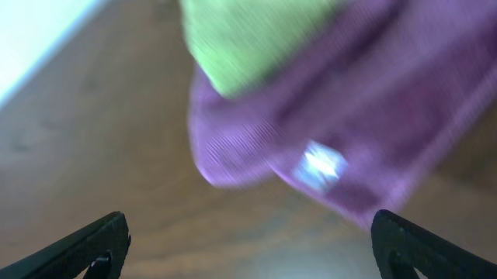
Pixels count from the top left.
**If this photo were flipped vertically, which side would the cloth near (380, 94) be on, right or left?**
right

**Someone directly behind the camera, looking where it looks, wants to face the cloth near (380, 94). Should they turn left or right?**
right

